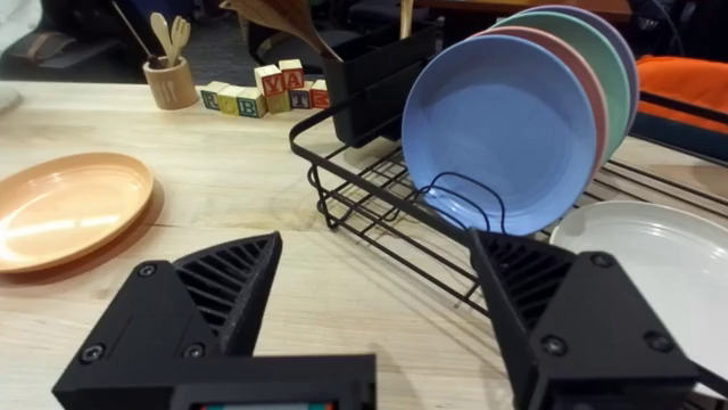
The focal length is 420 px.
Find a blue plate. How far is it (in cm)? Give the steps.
Position in the image: (498, 126)
Opposite edges: (414, 84), (589, 172)
Span in pixels = sqrt((589 - 414)**2 + (172 - 84)**2) = 196 px
Actual span ~ 17.0 cm
Depth = focal length * actual span / span in pixels = 420 * 17.0 / 196 = 36.4 cm
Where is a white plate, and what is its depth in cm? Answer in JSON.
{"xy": [666, 244], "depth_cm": 36.0}
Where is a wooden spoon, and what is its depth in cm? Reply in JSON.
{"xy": [274, 16], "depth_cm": 39.0}
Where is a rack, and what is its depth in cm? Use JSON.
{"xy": [365, 203], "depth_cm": 43.8}
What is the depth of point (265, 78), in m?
0.555
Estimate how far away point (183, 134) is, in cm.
55.3
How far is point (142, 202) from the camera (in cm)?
42.3
